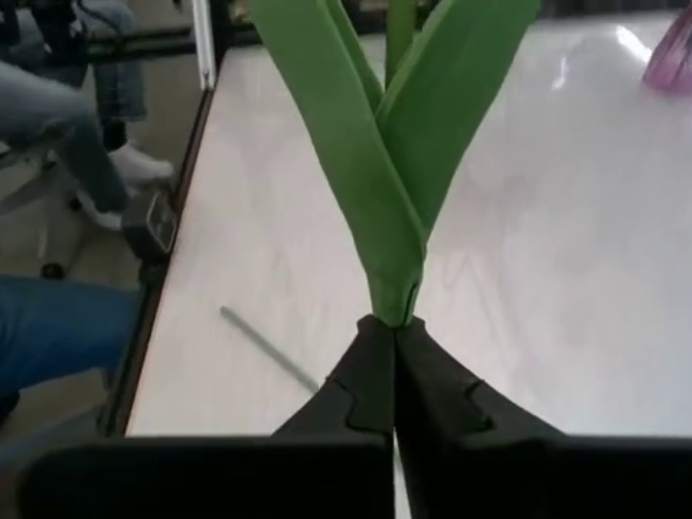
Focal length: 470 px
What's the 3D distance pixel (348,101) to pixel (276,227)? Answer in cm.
Approx. 39.1 cm.
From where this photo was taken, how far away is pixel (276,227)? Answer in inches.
Approx. 18.9 in.
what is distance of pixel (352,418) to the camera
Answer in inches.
Approx. 2.4 in.
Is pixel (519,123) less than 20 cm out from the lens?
No.
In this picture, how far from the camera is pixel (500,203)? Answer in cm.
Approx. 47.1 cm.
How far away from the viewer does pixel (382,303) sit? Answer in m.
Approx. 0.106 m.
